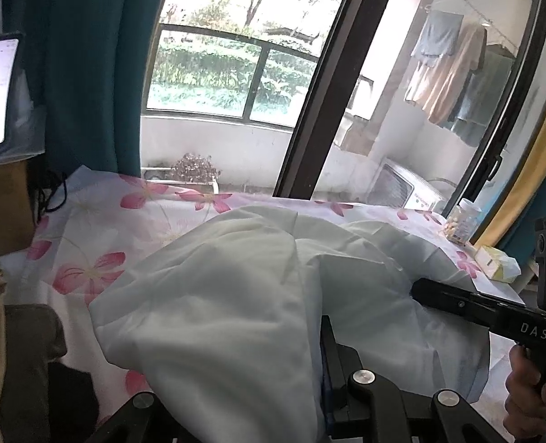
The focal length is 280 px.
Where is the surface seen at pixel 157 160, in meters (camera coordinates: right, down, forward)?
(-0.781, -0.424, 1.754)

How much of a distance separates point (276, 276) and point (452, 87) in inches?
63.40

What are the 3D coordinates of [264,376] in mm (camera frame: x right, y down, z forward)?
(-3, 40, 65)

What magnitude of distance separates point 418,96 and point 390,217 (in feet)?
4.091

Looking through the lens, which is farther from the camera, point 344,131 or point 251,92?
point 344,131

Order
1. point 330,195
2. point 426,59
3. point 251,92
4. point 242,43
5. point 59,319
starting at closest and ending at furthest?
1. point 59,319
2. point 426,59
3. point 242,43
4. point 251,92
5. point 330,195

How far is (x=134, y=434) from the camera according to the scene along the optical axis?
4.8cm

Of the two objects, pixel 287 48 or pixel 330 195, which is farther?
pixel 330 195

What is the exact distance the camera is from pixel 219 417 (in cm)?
5.4

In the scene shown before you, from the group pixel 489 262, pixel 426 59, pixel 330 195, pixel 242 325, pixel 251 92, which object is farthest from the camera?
pixel 330 195

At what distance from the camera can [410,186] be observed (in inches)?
81.03

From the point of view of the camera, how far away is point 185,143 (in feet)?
5.817

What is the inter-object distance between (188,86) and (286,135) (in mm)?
796

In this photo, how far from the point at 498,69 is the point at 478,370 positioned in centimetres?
203.3

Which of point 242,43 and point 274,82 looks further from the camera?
point 274,82

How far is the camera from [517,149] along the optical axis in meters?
0.867

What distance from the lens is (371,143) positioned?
2.224 m

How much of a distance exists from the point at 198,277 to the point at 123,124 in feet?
1.219

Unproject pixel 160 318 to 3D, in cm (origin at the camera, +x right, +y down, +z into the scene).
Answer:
(-3.6, 2.9, 7.8)

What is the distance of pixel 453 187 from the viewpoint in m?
1.973

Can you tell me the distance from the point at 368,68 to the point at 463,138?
3.234 ft

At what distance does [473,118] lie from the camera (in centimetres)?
145.5

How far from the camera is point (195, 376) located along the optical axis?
0.199ft
